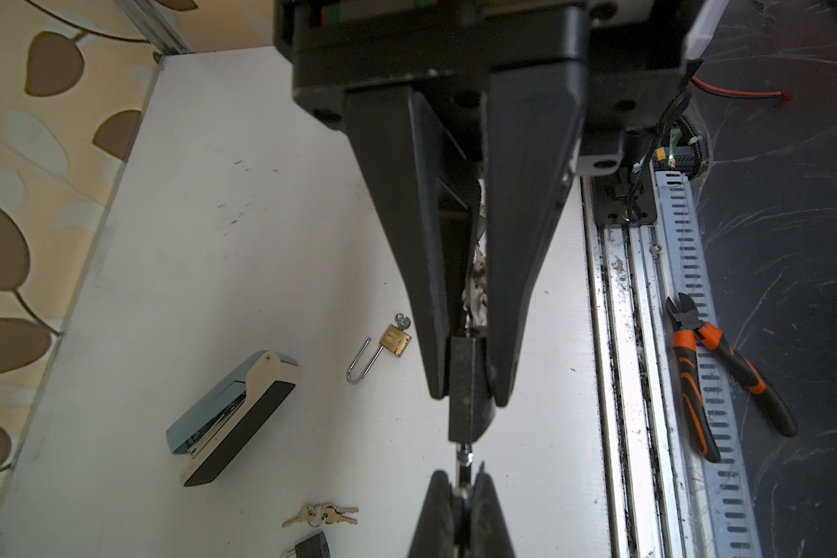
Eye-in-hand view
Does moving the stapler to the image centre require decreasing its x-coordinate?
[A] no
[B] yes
[A]
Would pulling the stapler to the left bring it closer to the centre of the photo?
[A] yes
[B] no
[B]
